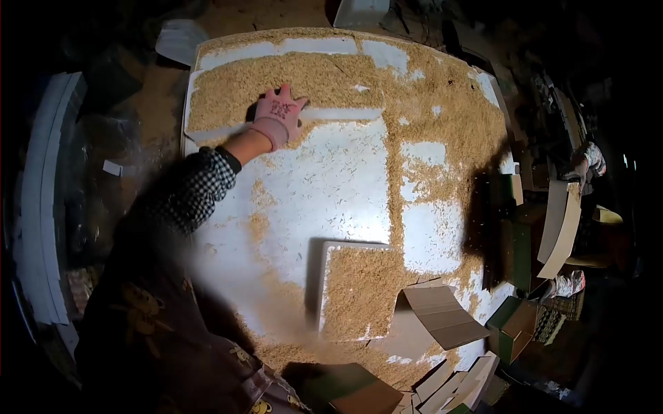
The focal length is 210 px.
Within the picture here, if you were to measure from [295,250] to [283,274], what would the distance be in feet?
0.217

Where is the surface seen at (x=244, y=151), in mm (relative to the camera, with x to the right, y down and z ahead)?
(-134, -89, 316)

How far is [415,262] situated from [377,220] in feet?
0.562

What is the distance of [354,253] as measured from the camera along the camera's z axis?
43.4 centimetres

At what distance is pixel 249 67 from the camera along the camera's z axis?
37.5 centimetres

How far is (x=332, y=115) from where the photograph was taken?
490 mm

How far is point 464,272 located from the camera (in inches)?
22.44

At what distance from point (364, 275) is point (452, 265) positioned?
340 millimetres

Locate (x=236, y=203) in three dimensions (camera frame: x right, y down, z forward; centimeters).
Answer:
(-21.1, -0.8, 46.2)

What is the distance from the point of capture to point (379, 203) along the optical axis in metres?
0.522

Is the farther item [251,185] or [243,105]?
[251,185]

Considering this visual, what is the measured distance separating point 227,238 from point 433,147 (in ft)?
2.015

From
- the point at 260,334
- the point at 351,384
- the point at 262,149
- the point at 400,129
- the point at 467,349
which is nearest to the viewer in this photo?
the point at 262,149

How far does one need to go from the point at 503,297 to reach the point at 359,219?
79.6 cm

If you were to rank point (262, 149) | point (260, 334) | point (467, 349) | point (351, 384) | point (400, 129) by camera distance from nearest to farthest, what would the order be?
point (262, 149) < point (351, 384) < point (260, 334) < point (400, 129) < point (467, 349)

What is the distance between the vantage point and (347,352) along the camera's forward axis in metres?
0.470

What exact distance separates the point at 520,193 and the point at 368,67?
0.756 m

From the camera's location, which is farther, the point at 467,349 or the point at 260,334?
the point at 467,349

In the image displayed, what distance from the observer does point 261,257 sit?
0.472m

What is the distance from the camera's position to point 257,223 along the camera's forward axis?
47.2 cm

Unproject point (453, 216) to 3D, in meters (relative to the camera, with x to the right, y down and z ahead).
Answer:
(0.389, 0.028, 0.567)

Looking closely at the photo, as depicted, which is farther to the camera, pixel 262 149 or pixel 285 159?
pixel 285 159

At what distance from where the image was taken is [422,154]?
547mm
